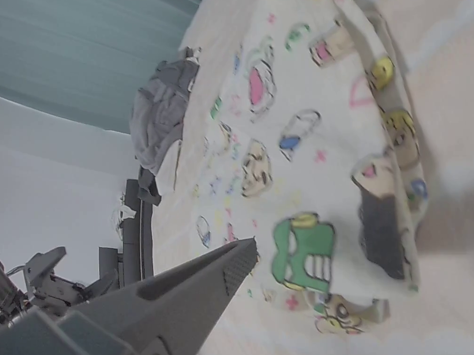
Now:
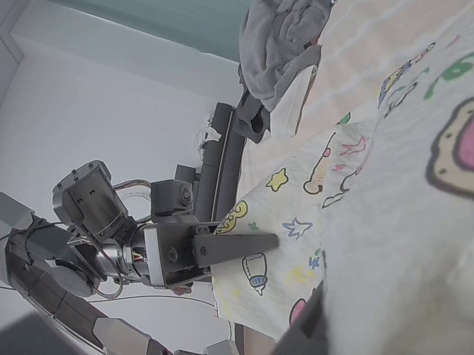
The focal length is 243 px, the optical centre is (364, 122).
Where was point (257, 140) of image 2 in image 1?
[157, 203]
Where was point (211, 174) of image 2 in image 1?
[133, 251]
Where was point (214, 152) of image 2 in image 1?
[132, 229]
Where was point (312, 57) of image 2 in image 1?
[177, 134]
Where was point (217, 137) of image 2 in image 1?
[132, 214]
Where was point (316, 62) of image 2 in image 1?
[180, 137]
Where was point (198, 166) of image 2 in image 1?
[119, 247]
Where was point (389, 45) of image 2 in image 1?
[202, 126]
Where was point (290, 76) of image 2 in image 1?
[164, 149]
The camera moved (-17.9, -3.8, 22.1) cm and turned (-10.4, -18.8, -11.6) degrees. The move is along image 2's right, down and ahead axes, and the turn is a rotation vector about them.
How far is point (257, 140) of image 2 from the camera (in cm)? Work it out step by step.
In image 1: (157, 203)
Lens distortion: too large to triangulate
Estimated depth ~ 64.8 cm
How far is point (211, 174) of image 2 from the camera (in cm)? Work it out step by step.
In image 1: (133, 251)
Lens distortion: too large to triangulate
Estimated depth ~ 188.0 cm
